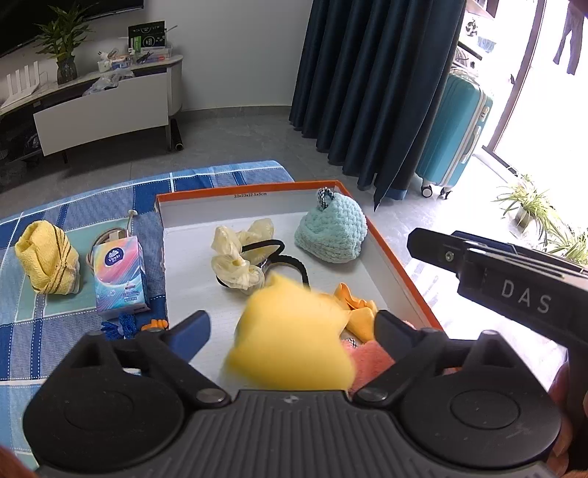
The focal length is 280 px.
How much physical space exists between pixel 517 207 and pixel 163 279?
1.966m

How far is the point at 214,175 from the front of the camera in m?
0.405

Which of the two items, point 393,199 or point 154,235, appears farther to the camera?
point 393,199

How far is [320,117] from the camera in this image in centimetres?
134.9

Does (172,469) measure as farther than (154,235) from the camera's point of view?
No

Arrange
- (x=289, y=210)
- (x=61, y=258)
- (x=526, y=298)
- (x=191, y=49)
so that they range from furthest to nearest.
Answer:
(x=191, y=49)
(x=289, y=210)
(x=61, y=258)
(x=526, y=298)

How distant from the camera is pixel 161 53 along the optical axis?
905mm

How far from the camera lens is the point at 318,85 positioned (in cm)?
121.0

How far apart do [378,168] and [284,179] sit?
2.627 feet

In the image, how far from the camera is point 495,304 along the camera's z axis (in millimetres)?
78

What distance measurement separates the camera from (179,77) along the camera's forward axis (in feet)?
3.422

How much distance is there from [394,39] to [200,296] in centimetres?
107.2

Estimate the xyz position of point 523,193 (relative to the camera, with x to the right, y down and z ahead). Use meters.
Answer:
(1.596, -0.397, 1.371)

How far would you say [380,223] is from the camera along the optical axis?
3.355ft

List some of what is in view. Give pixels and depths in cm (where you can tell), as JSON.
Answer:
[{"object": "tied yellow towel", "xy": [47, 263]}, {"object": "orange-rimmed box", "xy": [387, 252], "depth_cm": 27.8}, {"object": "checked bench", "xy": [22, 342]}, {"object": "blurred yellow sponge", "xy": [290, 342], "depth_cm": 11.1}, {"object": "black hairband", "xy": [290, 263], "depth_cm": 29.2}, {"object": "teal crocheted hat", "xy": [330, 235], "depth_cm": 27.0}]

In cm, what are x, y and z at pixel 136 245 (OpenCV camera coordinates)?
(-15.5, -0.6, 24.0)

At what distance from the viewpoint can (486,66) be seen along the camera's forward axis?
4.022 feet

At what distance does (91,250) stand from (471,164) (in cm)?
238.0
